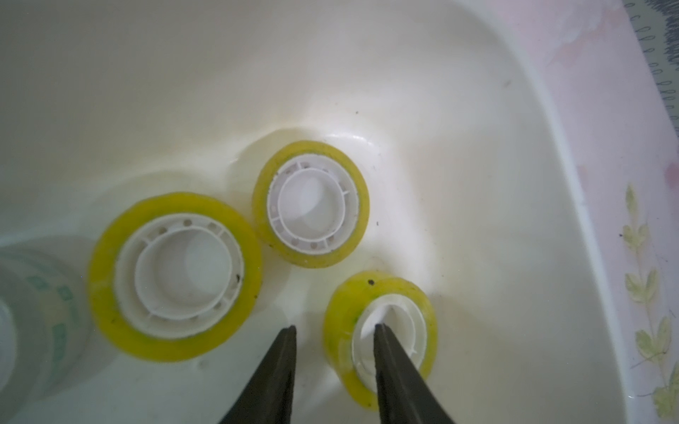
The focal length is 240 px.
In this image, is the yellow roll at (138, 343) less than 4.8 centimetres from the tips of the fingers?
No.

